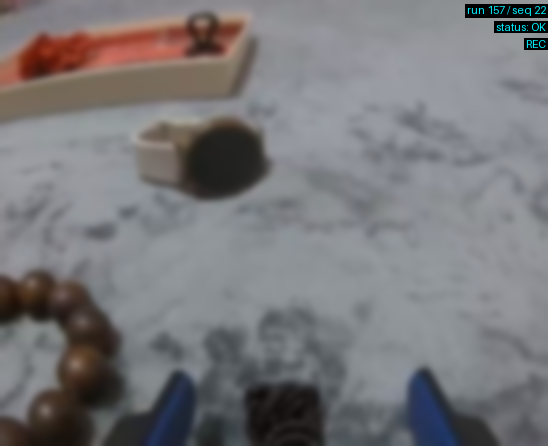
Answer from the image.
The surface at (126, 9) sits 85.9 centimetres from the camera.
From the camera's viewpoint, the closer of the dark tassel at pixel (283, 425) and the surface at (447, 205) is the dark tassel at pixel (283, 425).
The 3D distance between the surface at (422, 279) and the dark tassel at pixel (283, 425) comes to 9.2 centimetres.
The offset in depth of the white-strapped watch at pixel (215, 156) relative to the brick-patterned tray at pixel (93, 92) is -10.9 centimetres.
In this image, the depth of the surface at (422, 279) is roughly 17.2 centimetres.
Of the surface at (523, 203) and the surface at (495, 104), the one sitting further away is the surface at (495, 104).
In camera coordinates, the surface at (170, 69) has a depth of 31.3 centimetres.
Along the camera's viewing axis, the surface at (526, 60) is 35.1 centimetres out.
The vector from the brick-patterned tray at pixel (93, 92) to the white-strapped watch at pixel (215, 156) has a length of 18.3 centimetres.
